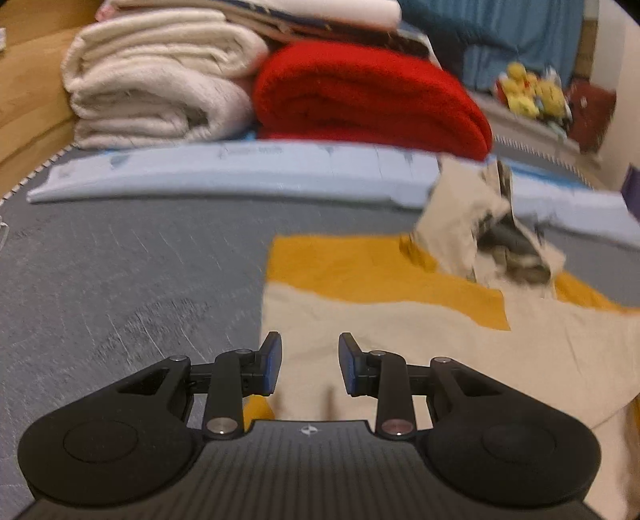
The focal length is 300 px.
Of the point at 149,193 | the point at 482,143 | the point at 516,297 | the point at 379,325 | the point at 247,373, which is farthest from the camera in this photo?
the point at 482,143

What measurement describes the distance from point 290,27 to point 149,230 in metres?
0.547

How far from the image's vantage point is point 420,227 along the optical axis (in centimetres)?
34.5

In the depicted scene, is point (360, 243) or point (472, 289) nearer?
point (472, 289)

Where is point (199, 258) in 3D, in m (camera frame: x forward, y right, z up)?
(0.359, -0.144, 0.010)

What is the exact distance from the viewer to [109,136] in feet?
1.941

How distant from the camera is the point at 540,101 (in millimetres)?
864

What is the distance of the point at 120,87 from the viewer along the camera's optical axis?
0.496 meters

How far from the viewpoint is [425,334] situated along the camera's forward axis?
27.1cm

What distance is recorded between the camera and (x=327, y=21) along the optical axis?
0.499m

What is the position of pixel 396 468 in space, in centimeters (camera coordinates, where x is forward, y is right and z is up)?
(4.6, 1.6, -3.9)

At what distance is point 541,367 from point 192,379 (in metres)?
0.356

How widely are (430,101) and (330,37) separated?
27.5 cm

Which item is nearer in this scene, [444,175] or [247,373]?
[247,373]

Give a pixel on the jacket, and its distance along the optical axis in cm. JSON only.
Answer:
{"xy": [399, 320], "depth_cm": 27.5}

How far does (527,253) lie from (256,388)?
1.354 feet

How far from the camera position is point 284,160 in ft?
1.678

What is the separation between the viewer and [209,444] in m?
0.052
